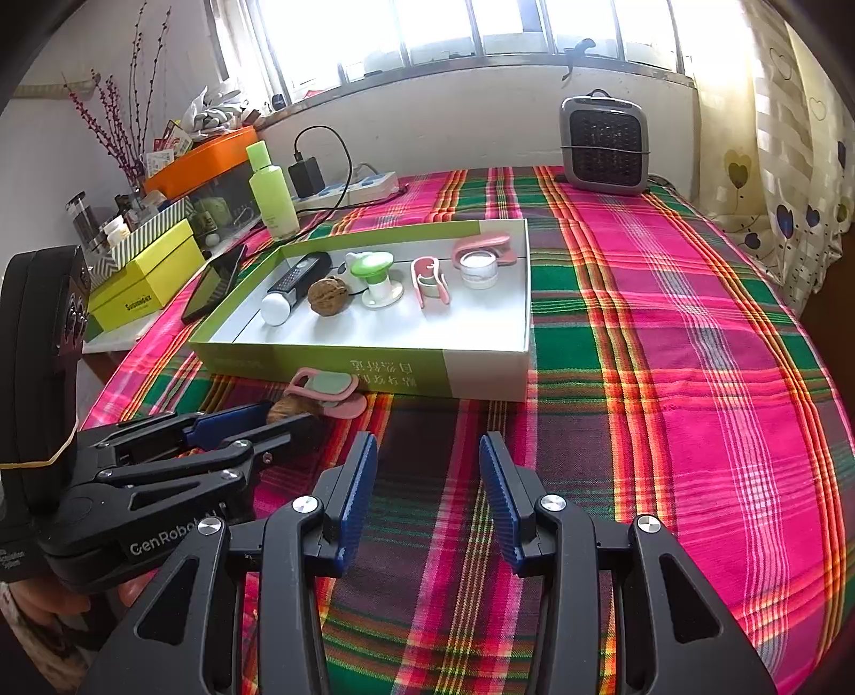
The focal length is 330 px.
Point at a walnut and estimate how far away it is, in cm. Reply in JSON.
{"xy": [327, 295], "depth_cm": 23.2}
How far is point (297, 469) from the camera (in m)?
0.157
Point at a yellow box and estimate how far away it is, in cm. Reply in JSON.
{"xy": [153, 278], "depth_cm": 37.0}
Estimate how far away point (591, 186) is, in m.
0.345
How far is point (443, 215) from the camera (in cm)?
33.4
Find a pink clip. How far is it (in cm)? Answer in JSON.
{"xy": [428, 283], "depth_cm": 23.4}
